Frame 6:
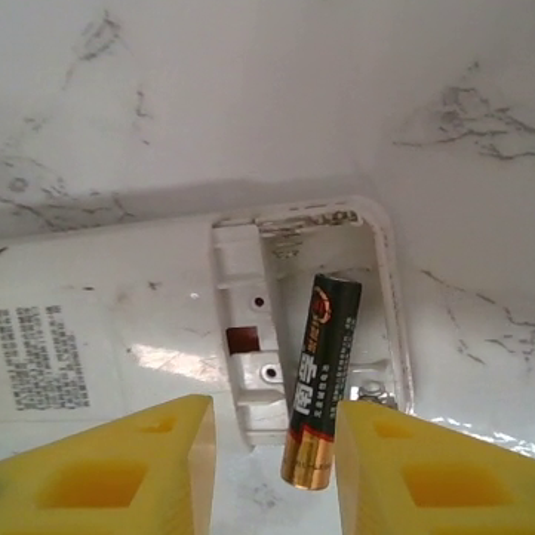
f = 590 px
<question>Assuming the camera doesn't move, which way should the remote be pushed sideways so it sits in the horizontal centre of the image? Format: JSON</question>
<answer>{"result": "right"}</answer>
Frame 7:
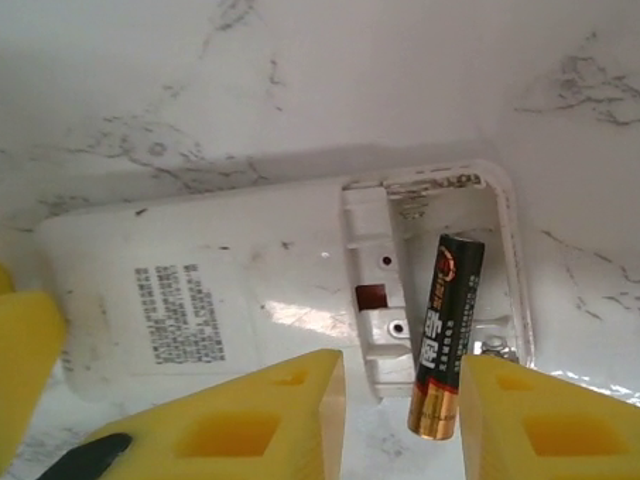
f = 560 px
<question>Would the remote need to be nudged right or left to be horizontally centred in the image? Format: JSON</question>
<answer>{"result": "right"}</answer>
